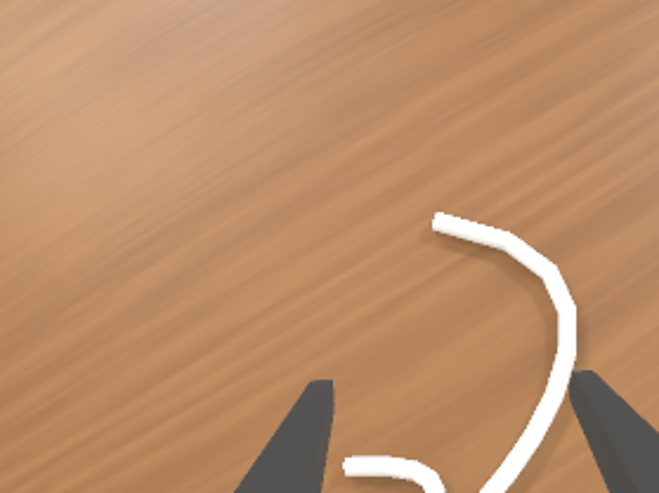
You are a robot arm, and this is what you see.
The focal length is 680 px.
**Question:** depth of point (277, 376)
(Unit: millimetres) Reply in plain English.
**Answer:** Somewhere near 208 mm.

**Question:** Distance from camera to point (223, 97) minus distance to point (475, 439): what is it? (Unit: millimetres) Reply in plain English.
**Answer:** Approximately 54 mm.

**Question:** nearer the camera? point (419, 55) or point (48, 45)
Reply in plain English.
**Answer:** point (419, 55)

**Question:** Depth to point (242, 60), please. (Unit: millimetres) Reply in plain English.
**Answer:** About 248 mm from the camera.

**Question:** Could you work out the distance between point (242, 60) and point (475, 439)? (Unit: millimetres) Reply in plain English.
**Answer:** I'd say 159 mm.

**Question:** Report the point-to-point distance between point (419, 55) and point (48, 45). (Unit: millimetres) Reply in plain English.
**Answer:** Roughly 163 mm.

